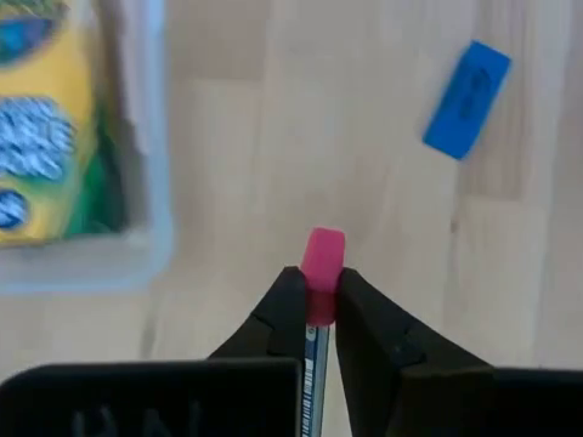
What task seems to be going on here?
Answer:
The gripper seems to be picking up or moving a small item, perhaps as part of tidying up a work surface.
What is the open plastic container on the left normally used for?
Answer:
It is normally used for storing and carrying small items.
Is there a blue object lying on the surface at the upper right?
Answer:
Yes, a small blue block-like object is lying there.
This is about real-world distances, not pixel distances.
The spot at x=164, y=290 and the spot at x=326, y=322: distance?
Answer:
Approx. 11 centimeters.
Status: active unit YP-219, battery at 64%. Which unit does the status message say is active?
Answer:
The active unit is YP-219.
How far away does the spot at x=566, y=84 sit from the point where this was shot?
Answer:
Approx. 19 centimeters.
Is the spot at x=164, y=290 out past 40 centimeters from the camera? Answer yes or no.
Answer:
No.
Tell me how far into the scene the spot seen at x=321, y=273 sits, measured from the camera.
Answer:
Approx. 10 centimeters.
